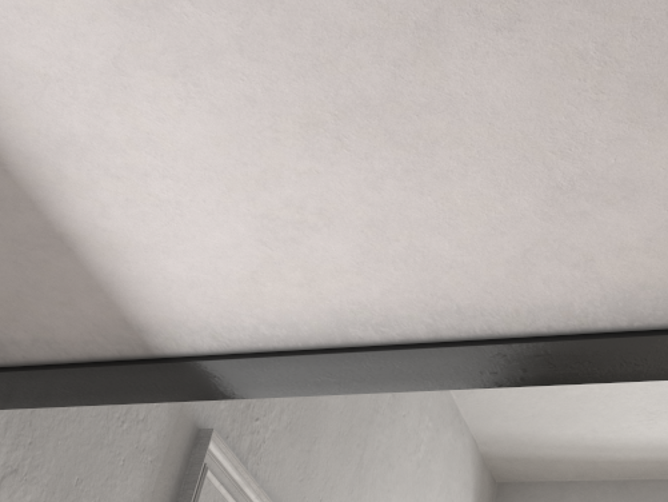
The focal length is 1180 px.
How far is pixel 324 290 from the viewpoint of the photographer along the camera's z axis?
2.29m

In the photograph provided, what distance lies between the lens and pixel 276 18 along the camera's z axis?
178 cm

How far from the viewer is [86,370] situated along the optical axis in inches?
105

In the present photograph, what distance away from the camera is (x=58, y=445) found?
10.3 ft

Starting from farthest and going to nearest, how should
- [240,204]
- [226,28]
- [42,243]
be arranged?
[42,243] > [240,204] > [226,28]

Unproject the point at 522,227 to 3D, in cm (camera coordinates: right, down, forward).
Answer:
(33, -4, 203)

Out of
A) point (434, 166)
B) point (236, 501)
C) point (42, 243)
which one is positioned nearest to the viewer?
point (434, 166)

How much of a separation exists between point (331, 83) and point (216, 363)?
2.87 feet

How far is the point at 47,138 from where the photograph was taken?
2107mm

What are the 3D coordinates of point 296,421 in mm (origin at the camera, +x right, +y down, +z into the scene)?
(-137, 632, 4414)

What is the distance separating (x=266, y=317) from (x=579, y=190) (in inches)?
29.5

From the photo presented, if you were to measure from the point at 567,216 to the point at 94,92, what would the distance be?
81 cm

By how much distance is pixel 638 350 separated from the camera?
2.21 metres

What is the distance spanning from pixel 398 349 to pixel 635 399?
3.77m

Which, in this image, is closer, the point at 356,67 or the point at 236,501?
the point at 356,67

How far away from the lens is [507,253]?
2088 mm

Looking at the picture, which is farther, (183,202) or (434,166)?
(183,202)

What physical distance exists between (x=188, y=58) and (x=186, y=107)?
0.11 meters

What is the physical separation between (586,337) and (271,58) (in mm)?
824

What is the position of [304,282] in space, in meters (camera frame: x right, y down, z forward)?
(-0.05, 0.06, 2.28)

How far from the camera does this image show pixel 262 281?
7.56ft

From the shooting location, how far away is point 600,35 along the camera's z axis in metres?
1.68

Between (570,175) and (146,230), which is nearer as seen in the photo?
(570,175)
